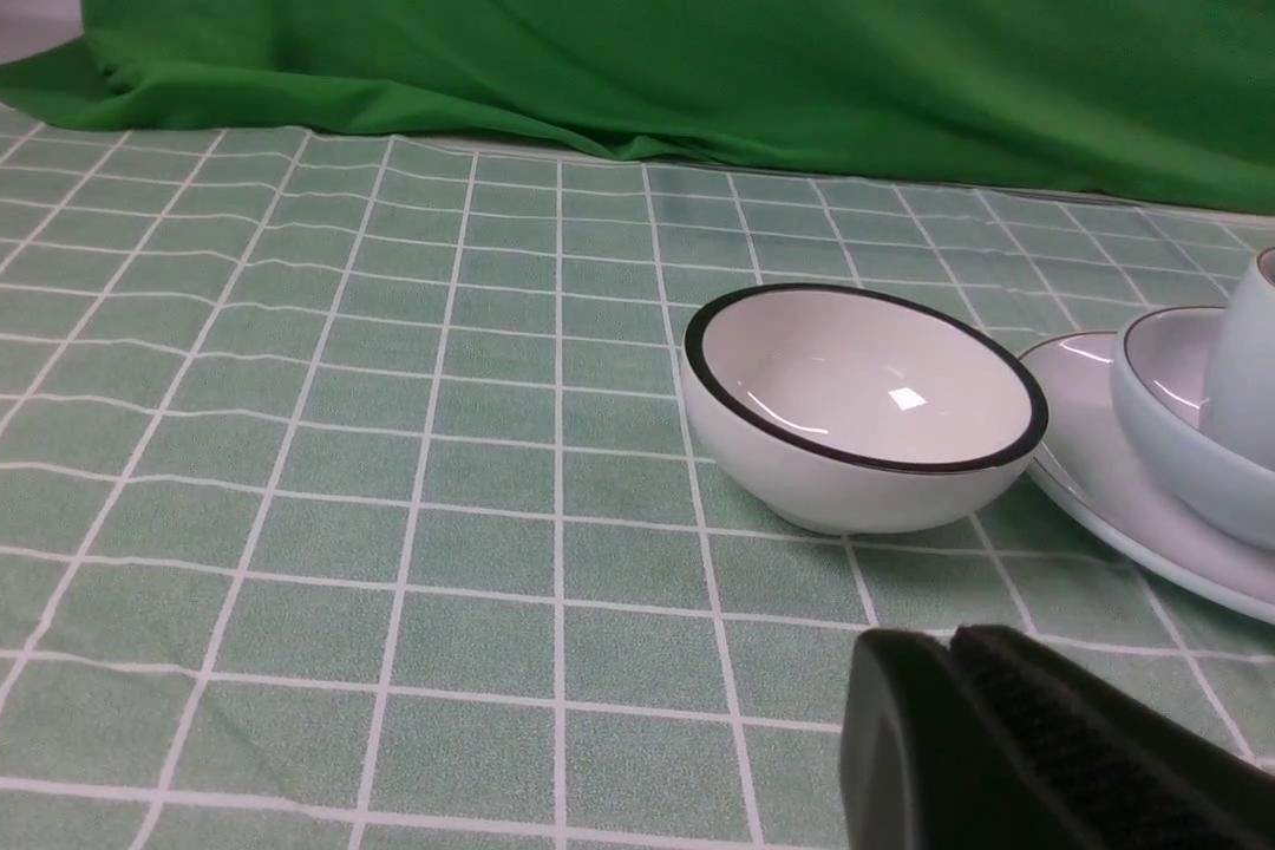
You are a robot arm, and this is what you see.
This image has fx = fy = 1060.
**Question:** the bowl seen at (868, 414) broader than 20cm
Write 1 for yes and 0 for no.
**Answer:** 0

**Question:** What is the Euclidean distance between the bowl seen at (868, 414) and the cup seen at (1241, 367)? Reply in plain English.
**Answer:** Around 11.7cm.

